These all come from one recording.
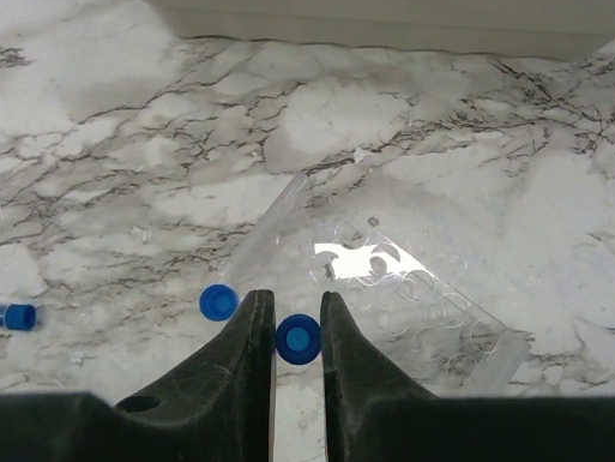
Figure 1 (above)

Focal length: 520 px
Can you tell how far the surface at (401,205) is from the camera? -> 0.276 m.
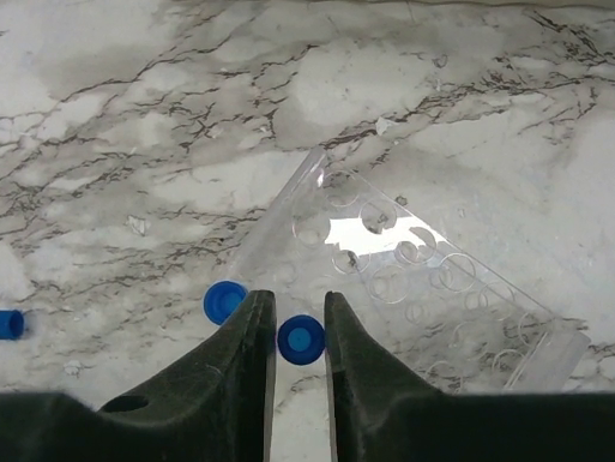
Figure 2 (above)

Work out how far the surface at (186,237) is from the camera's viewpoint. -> 0.238 m.
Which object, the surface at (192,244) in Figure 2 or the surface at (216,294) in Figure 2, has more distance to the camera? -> The surface at (192,244) in Figure 2.
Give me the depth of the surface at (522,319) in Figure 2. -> 0.233 m.
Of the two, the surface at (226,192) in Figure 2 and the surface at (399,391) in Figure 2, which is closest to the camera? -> The surface at (399,391) in Figure 2.
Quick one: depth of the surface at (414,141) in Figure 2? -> 0.245 m.
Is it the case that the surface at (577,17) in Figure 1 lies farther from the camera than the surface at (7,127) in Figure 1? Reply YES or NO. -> NO.
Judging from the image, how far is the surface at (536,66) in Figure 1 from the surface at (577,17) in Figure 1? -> 0.055 m.
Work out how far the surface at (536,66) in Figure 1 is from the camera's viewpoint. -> 0.293 m.
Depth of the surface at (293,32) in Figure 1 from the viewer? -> 0.274 m.
